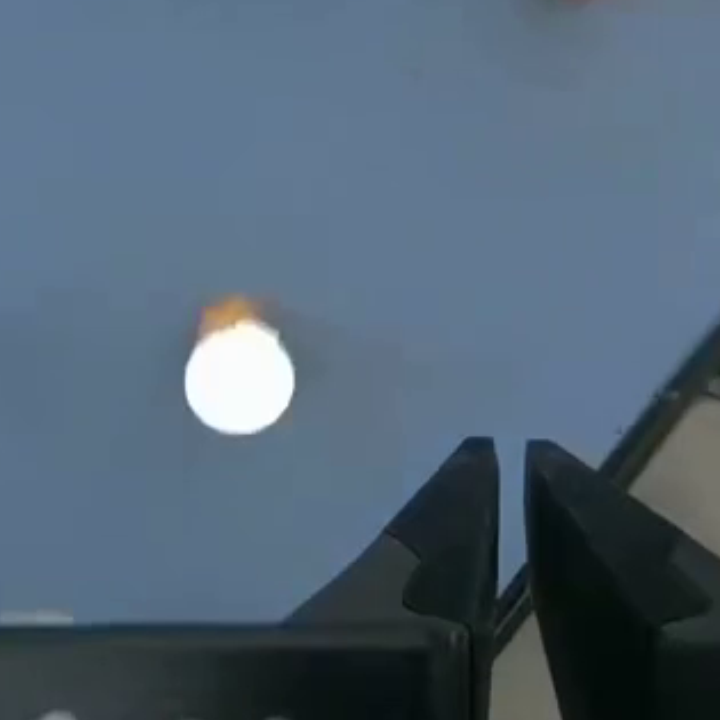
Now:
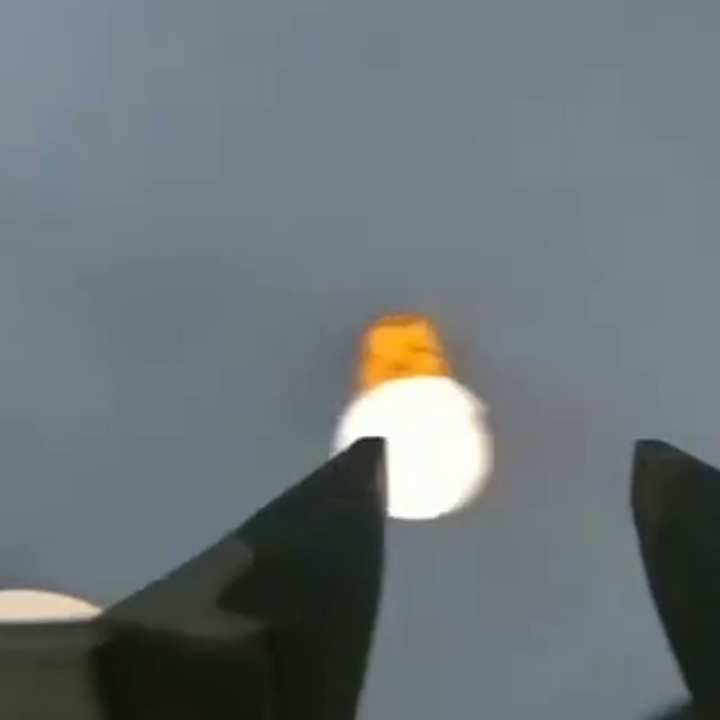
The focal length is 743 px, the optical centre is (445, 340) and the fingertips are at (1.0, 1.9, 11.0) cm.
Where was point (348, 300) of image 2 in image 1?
[170, 298]
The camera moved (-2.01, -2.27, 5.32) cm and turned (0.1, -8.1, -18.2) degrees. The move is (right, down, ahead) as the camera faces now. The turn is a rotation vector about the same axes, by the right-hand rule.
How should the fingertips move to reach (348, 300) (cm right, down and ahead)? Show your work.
Match in image 1: (170, 298)
Lens distortion: small
Without the rotation = (170, 298) rotated by (-0.1, 8.1, 18.2) degrees = (308, 236)
Shift in y = 236 − 300 = -64 px
Pixels from centre = 236 − 340 = -104 px
Depth = (focal length × move down − pixels from centre × move ahead) ÷ shift = (743 × (-2.27) − (-104) × 5.32) ÷ (-64) = (-1686.61 − (-553.28)) ÷ (-64) = -1133.33 ÷ (-64) = 17.7 cm
Right of the camera = (x − centre x) × depth ÷ focal length = (348 − 445) × 17.7 ÷ 743 = -2.3 cm
Down from the camera = (y − centre y) × depth ÷ focal length = (300 − 340) × 17.7 ÷ 743 = -1.0 cm
From the fingertips = (right, down, depth) − fingertips = (-2.3, -1.0, 17.7) − (1.0, 1.9, 11.0) = (-3.3, -2.9, 6.7) cm
Would the fingertips close on that exact spot? no
